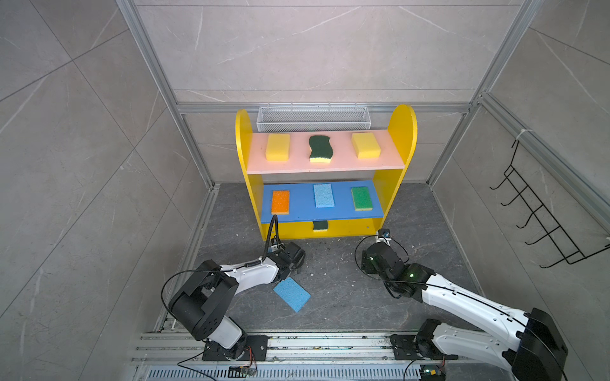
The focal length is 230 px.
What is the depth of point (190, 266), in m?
0.96
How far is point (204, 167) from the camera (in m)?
1.16
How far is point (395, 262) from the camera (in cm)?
61.3
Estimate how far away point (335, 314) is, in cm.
82.0
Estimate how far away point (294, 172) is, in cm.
70.8
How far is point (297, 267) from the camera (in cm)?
76.5
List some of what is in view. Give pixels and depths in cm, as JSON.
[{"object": "bright green sponge", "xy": [362, 200], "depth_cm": 94.4}, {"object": "orange sponge", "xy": [280, 199], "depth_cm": 94.7}, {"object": "yellow shelf with coloured boards", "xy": [324, 184], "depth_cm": 100.8}]
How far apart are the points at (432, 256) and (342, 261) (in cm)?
38.2
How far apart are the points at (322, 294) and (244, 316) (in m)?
0.29
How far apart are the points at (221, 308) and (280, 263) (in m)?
0.23
